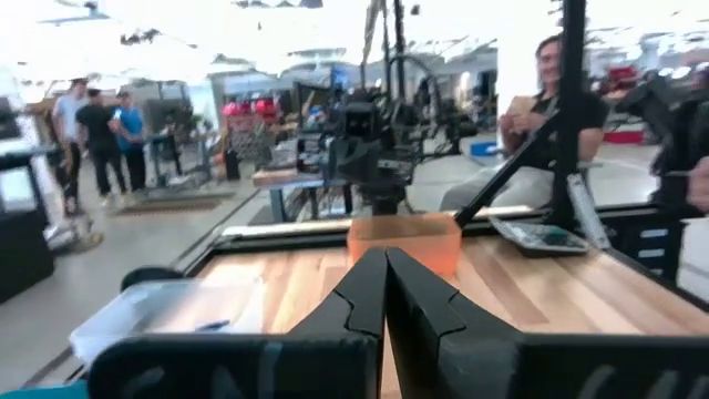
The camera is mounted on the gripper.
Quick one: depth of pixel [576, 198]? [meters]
0.693 m, roughly.
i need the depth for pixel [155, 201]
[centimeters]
513.7 cm or so.
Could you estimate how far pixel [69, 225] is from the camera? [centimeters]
365.6 cm.
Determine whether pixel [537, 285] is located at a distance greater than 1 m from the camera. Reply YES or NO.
NO.
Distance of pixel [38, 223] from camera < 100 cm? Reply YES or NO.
NO.
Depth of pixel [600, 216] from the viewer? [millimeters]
About 730 mm.
